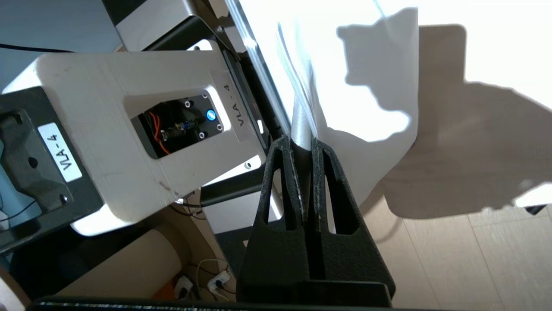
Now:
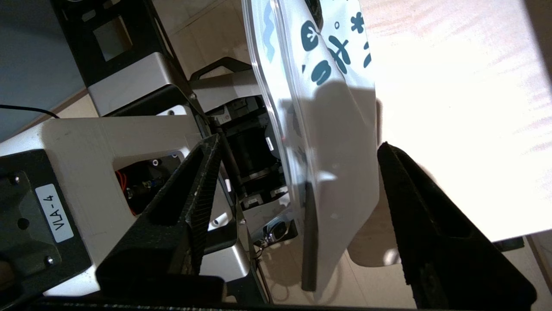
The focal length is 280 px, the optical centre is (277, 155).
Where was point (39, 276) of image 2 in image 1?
[53, 213]
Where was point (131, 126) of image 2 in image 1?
[145, 62]
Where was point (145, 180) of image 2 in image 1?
[177, 122]
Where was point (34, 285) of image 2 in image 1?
[50, 221]
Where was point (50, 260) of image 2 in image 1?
[65, 198]
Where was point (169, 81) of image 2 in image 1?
[191, 12]
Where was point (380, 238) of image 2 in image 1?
[423, 187]
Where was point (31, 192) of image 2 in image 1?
[34, 131]
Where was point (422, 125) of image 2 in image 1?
[500, 37]
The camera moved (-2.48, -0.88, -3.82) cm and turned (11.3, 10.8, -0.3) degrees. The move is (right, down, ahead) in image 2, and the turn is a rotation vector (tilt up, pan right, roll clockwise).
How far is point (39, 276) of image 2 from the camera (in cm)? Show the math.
In image 1: (53, 213)
Lens distortion: small
With the camera's turn undone = (53, 213) rotated by (-11.3, -10.8, 0.3) degrees = (-74, 292)
Shift in x = -74 - 39 = -113 px
Pixels from centre = -74 - 277 = -351 px
Depth = (focal length · move right - pixels from centre · move ahead) / shift = (280 · (-2.48) - (-351) · (-3.82)) / (-113) = (-694.4 - 1340.82) / (-113) = -2035.22 / (-113) = 18.0 cm
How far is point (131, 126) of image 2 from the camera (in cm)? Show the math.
In image 1: (145, 62)
Lens distortion: small
With the camera's turn undone = (145, 62) rotated by (-11.3, -10.8, 0.3) degrees = (82, 113)
Shift in x = 82 - 131 = -49 px
Pixels from centre = 82 - 277 = -195 px
Depth = (focal length · move right - pixels from centre · move ahead) / shift = (280 · (-2.48) - (-195) · (-3.82)) / (-49) = (-694.4 - 744.9) / (-49) = -1439.3 / (-49) = 29.4 cm
